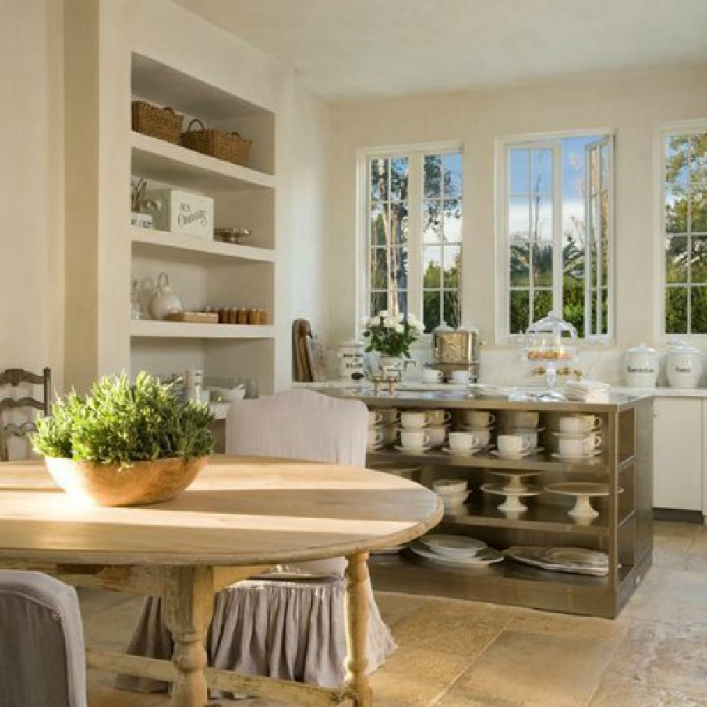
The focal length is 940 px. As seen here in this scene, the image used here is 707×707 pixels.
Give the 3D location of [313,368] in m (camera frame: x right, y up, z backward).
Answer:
(-0.28, -0.10, -6.49)

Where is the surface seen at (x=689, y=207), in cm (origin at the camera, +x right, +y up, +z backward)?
(221, 96, -618)

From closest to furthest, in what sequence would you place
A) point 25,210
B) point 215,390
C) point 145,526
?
1. point 145,526
2. point 25,210
3. point 215,390

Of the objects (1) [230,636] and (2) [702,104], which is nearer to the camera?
(1) [230,636]

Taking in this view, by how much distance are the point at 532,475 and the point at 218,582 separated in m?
2.32

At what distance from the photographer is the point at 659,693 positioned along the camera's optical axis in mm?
2820

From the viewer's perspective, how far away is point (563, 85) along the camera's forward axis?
21.0 ft

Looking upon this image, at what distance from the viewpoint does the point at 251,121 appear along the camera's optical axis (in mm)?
5789

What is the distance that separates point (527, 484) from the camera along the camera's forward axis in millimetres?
4051

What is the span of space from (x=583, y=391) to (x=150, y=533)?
96.0 inches

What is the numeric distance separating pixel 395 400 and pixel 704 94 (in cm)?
346

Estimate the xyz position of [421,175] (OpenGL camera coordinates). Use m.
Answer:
(0.50, 1.31, -6.90)

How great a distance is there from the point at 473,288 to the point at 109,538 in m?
5.25

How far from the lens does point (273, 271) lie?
5738 mm

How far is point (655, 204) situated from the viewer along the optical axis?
20.3 ft

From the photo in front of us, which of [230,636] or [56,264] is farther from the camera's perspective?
[56,264]

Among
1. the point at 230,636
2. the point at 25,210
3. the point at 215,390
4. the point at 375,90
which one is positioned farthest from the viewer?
the point at 375,90

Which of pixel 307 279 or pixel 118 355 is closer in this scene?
pixel 118 355

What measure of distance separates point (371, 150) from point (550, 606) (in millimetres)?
4227

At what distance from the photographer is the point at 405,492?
2.10 m

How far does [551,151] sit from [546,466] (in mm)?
3472

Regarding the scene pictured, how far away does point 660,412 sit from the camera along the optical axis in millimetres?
5641

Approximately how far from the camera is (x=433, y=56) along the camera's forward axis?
19.3 ft
